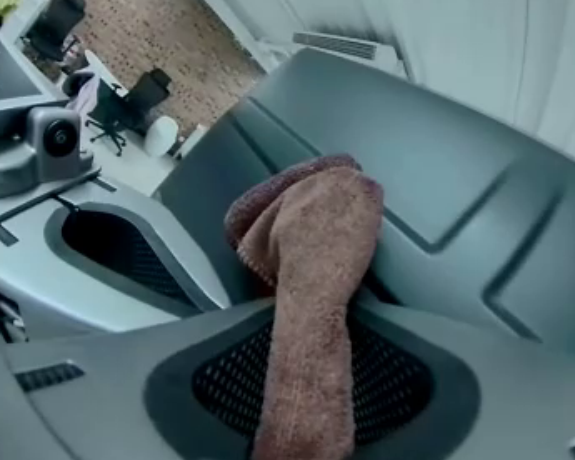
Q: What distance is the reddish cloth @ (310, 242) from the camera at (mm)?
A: about 97 millimeters
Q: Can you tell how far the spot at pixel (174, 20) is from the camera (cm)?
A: about 283.4 centimeters
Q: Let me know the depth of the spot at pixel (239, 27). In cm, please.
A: about 321.2 centimeters
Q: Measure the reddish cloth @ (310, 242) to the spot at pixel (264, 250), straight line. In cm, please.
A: about 3.4 centimeters
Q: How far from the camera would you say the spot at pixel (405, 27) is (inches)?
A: about 50.4 inches
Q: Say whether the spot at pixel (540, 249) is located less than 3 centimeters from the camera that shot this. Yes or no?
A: no
